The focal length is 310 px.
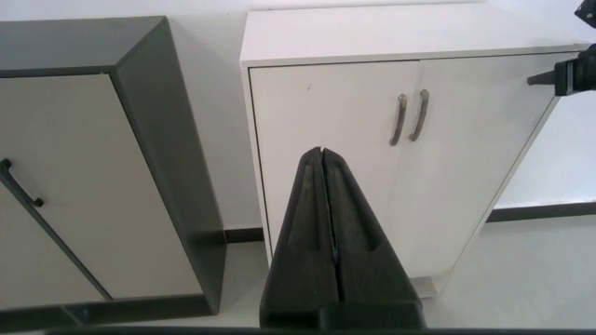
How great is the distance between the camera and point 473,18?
54.0cm

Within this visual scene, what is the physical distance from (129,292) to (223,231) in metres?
0.330

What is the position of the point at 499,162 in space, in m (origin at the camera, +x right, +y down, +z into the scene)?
(0.378, -0.018, 0.566)

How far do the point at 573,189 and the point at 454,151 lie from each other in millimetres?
834

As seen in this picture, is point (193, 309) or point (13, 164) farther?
point (193, 309)

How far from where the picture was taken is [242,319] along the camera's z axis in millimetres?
858

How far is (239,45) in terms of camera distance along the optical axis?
0.647 m

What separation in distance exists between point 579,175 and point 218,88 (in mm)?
1164

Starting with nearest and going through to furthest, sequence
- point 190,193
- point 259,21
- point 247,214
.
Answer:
point 259,21 → point 190,193 → point 247,214

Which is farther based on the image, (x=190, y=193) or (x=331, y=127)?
(x=190, y=193)

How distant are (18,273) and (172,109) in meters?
0.507

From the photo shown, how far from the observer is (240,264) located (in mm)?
991

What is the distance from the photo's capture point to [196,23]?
24.28 inches

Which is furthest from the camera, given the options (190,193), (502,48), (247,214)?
(247,214)

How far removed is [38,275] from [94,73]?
551 millimetres

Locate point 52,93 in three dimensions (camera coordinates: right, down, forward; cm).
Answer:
(-34.2, -10.9, 41.4)

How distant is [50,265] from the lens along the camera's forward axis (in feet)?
2.148

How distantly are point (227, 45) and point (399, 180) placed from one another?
456 mm

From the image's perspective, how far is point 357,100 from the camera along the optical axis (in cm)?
45.2

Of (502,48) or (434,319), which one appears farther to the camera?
(434,319)

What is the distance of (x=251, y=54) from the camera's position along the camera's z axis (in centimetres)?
42.0

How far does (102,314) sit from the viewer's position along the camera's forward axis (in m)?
0.852

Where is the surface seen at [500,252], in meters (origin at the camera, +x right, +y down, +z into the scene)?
(0.670, 0.268, 0.996)
